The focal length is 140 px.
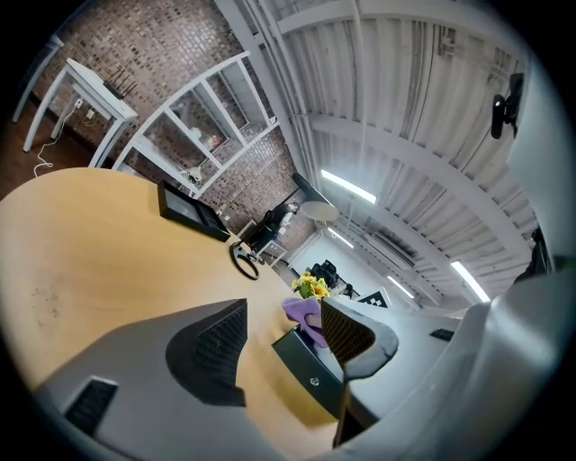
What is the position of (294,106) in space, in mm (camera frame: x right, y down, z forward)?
(122, -2070, 1839)

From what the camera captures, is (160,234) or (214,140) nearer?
(160,234)

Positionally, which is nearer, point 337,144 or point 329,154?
point 337,144

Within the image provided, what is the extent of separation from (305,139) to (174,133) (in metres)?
2.22

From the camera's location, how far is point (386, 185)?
223.5 cm

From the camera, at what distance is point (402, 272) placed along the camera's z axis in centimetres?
340.6

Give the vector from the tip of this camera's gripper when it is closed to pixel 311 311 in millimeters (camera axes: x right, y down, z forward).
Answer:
(51, 149, 188)

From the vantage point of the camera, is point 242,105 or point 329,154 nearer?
point 242,105

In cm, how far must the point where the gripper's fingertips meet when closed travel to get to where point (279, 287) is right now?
60.7

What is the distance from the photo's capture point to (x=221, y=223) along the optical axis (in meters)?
0.61

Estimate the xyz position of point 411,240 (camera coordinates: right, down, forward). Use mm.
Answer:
(2708, 262, 2354)

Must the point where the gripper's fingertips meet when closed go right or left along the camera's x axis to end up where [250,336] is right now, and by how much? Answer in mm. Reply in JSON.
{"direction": "left", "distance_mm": 89}

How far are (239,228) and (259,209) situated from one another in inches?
25.73

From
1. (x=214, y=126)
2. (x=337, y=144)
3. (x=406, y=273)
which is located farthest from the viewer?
(x=406, y=273)

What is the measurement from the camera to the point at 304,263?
5198mm

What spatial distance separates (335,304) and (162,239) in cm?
37.0

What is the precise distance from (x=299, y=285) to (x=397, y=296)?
18.419 ft

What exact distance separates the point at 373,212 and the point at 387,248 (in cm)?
121.0

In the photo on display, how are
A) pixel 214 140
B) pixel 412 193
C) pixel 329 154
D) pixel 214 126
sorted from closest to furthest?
pixel 214 140 < pixel 214 126 < pixel 412 193 < pixel 329 154

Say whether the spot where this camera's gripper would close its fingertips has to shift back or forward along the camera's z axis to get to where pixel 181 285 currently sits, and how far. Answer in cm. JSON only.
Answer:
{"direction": "forward", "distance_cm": 10.2}

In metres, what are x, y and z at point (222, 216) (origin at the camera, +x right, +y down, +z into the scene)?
(-1.323, -0.253, 2.618)

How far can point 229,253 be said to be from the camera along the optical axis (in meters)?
0.53

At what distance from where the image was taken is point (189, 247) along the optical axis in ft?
1.08

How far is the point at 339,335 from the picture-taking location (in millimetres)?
68

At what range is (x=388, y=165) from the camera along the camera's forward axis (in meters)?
1.87

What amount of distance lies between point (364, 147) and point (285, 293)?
100.32 inches

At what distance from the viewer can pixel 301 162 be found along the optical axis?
312.4 cm
